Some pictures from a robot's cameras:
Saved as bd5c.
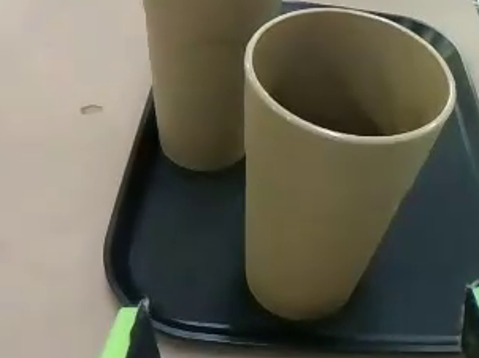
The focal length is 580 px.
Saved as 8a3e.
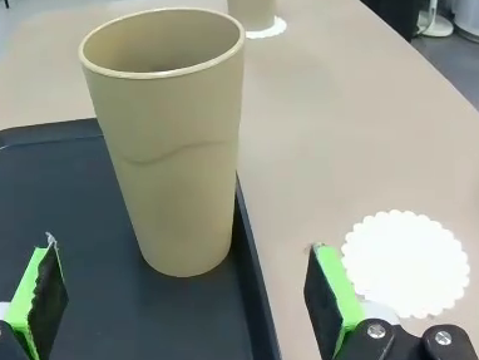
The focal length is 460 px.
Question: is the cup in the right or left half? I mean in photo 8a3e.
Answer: left

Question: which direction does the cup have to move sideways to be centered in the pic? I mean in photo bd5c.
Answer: left

